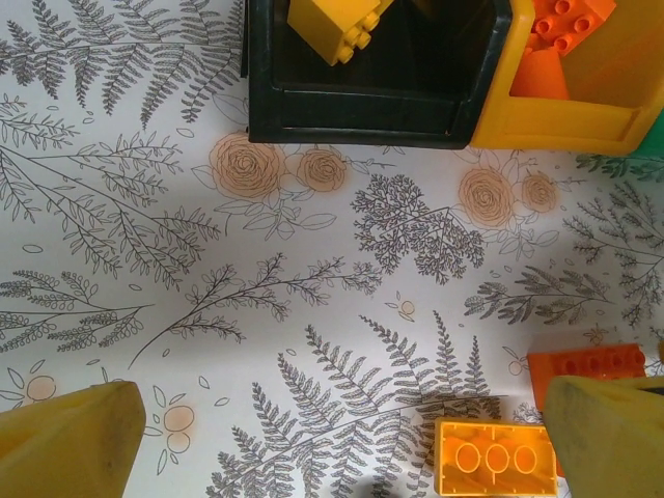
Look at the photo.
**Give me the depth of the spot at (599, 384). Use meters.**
Roughly 0.084 meters from the viewpoint.

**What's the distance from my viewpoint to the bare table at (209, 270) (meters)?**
Somewhere near 0.200 meters.

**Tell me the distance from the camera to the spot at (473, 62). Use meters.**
Close to 0.200 meters.

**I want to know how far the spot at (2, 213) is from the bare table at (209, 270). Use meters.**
Roughly 0.095 meters.

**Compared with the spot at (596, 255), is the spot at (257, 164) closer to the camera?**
yes

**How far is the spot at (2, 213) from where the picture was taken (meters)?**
Somewhere near 0.182 meters.

